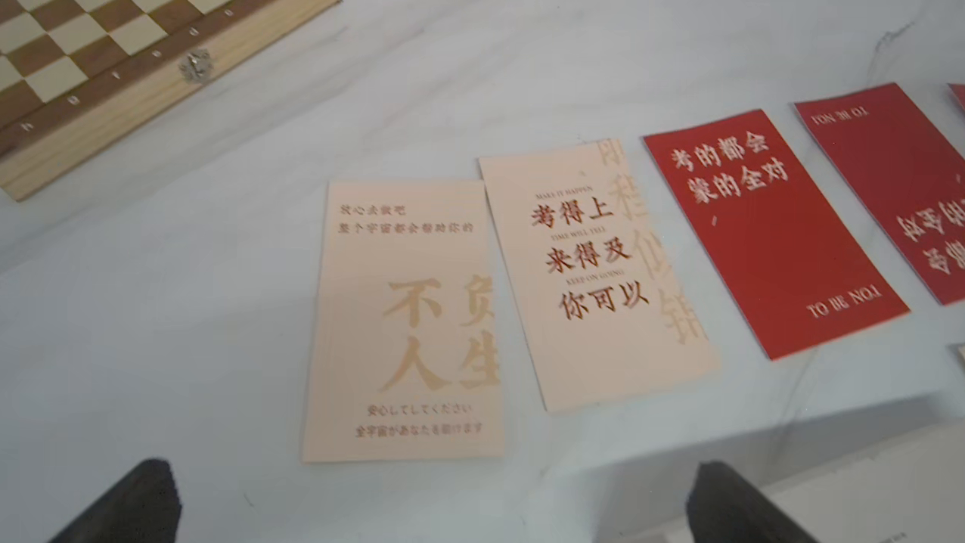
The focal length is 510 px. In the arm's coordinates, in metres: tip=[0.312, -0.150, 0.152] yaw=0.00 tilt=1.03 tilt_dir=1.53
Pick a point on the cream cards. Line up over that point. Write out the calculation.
Cream cards: pixel (404, 321)
Spot straight below the gripper: (423, 523)
Error right in the picture ~ -0.011 m
Error up in the picture ~ 0.085 m
Picture right, in the arm's axes = (cos(yaw), sin(yaw)) = (cos(0.00), sin(0.00)) = (1.000, 0.000)
Picture up, in the arm's axes = (-sin(yaw), cos(yaw)) = (0.000, 1.000)
Move = error right * picture right + error up * picture up = -0.011 * (1.000, 0.000) + 0.085 * (0.000, 1.000) = (-0.011, 0.085) m
Goal = tip + move = (0.312, -0.150) + (-0.011, 0.085) = (0.301, -0.065) m
Distance to move = sqrt((-0.011)**2 + 0.085**2) = 0.086 m
Already lined up (within 0.02 m)? 0.086 >= 0.02, so no
